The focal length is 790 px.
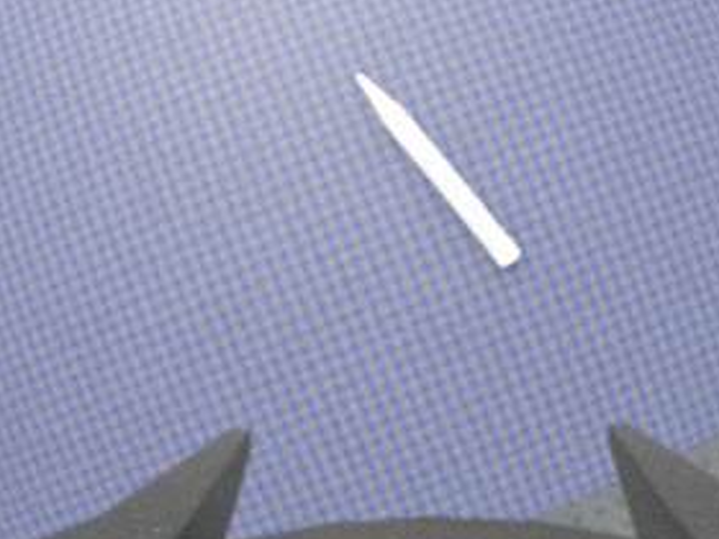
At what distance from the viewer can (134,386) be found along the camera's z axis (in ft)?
1.36

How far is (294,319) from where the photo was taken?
1.361 ft

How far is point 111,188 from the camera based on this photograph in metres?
0.42

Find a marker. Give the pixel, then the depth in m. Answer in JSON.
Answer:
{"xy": [442, 175], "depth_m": 0.403}

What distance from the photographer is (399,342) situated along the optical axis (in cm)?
41.3

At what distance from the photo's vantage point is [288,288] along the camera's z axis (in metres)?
0.41
